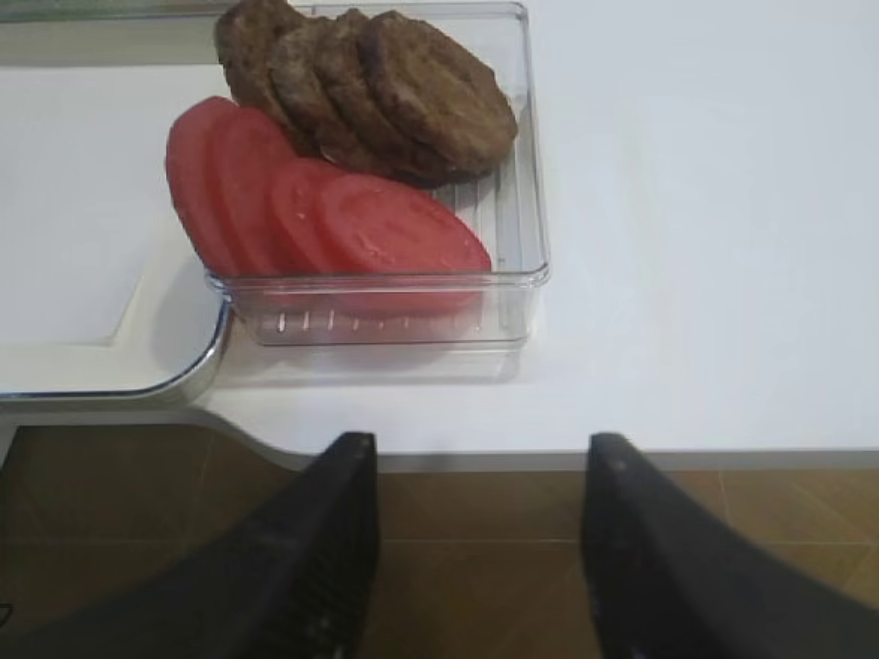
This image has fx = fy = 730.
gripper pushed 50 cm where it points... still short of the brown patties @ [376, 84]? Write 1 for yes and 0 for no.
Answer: 0
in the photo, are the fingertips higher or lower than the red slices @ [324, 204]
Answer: lower
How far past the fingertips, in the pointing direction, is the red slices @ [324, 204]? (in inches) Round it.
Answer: 8
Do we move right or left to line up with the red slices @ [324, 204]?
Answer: left
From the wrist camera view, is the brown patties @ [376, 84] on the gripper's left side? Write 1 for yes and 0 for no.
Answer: 1
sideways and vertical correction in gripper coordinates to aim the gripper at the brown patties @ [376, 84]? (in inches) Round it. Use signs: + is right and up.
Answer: [-2, 2]
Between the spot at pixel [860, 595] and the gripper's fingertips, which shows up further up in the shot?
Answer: the gripper's fingertips
